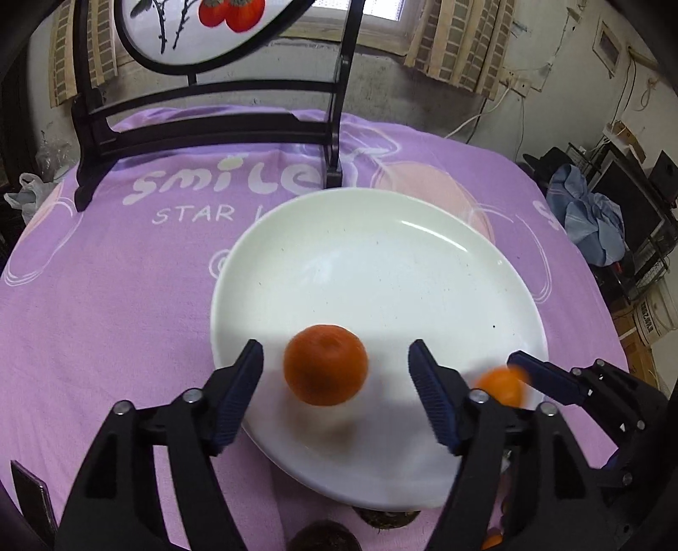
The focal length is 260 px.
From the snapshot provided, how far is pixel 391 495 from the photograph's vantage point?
0.310 ft

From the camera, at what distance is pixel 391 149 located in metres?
0.34

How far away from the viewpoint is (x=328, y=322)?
7.09 inches

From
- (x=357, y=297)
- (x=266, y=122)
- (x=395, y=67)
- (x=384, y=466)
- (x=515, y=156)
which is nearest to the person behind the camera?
(x=384, y=466)

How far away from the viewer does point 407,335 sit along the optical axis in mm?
185

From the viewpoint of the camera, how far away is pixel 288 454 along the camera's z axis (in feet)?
0.34

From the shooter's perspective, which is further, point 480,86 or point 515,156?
point 515,156

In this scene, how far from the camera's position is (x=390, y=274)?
21.4 centimetres

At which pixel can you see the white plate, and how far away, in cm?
(424, 237), 24.0 cm

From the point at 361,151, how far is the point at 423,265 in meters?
0.20

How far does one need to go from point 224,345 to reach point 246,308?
3.7cm

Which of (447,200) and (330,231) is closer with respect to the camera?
(330,231)

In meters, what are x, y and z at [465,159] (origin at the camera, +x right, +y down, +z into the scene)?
(0.223, -0.205, 0.371)

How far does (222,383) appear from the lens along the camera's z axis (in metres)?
0.08

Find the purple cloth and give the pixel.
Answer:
[106, 297]

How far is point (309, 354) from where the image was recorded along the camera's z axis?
4.81 inches

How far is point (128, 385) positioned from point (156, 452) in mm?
51

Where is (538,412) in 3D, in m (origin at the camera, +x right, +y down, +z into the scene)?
(0.070, 0.046, 0.060)

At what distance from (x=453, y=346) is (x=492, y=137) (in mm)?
1117
